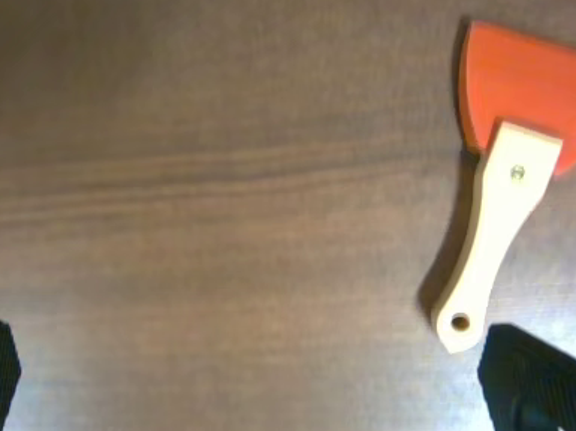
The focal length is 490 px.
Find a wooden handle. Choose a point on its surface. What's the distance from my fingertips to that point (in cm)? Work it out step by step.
Where the fingertips would meet: pixel (242, 345), depth: about 9.5 cm
Wooden handle: pixel (515, 168), depth: about 26.7 cm
Ahead = object depth - fingertip depth = 26.7 - 9.5 = 17.2 cm
Right of the fingertips: about 15.0 cm
Down from the fingertips: about -3.4 cm
Straight-line distance = sqrt(ahead^2 + right^2 + down^2) = sqrt(17.2^2 + 15.0^2 + (-3.4)^2) = 23.1 cm
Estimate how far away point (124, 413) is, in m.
0.314
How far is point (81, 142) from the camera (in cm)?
32.2
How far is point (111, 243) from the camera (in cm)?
31.7
